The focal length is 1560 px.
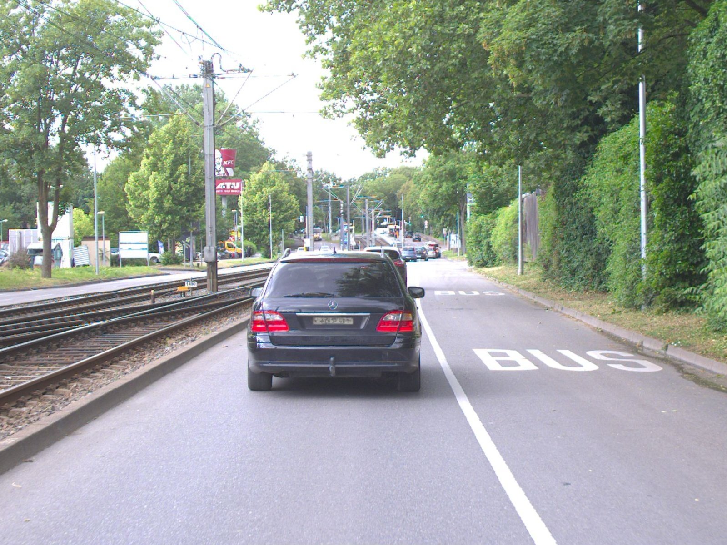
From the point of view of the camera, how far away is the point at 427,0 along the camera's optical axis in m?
36.0

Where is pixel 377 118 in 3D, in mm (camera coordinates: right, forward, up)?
(388, 43069, 4223)

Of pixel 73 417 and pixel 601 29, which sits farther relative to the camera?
pixel 601 29

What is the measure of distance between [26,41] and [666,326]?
5342cm

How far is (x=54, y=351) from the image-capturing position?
2211cm

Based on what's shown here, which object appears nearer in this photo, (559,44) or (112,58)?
(559,44)

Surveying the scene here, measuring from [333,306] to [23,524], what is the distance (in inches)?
261

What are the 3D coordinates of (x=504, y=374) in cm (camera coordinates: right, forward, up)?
(169, 1866, -121)

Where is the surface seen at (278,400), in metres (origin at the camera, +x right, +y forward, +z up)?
(-0.84, 15.30, -1.25)

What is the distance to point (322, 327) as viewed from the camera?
1480 centimetres

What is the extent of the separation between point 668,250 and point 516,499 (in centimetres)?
2000

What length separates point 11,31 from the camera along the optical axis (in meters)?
75.4

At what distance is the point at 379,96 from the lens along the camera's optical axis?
42.9m

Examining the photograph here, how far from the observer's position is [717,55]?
20.7 metres

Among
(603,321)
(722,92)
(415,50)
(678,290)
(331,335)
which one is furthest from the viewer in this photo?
(415,50)

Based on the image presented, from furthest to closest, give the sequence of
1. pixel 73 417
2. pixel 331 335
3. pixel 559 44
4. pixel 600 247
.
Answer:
pixel 600 247 → pixel 559 44 → pixel 331 335 → pixel 73 417

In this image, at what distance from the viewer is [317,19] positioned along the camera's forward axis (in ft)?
140

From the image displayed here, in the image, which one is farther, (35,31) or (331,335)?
(35,31)

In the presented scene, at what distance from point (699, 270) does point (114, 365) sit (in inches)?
521

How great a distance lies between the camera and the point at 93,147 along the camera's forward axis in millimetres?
75443

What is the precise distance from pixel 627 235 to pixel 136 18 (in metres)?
48.6

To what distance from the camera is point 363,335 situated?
14575 mm

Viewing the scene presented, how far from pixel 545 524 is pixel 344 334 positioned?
6.30 m
